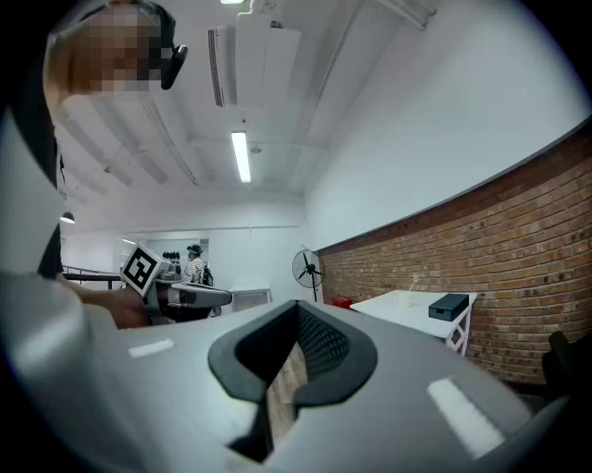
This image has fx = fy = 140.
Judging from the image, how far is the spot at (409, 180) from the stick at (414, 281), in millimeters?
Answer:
About 912 mm.
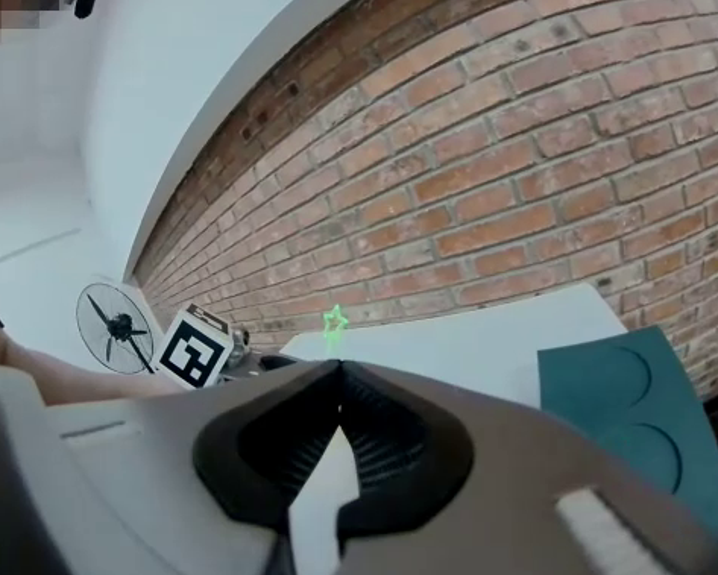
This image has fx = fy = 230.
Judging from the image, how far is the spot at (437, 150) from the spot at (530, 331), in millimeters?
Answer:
About 367 mm.
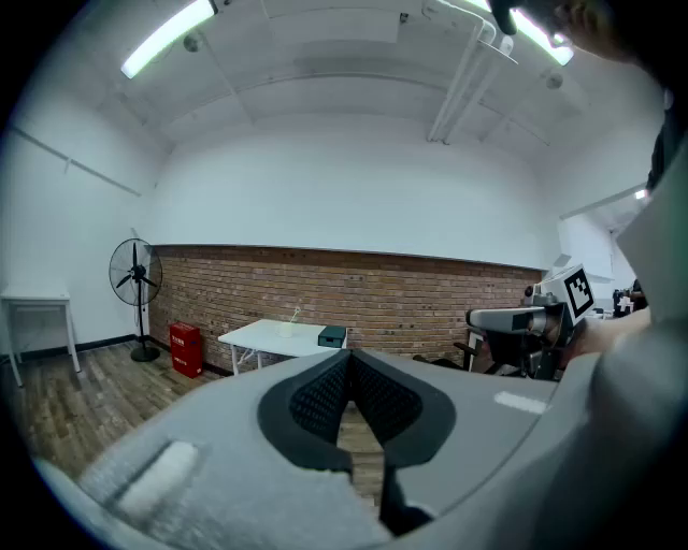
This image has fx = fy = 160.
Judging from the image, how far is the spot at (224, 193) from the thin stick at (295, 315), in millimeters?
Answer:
About 1510 mm.
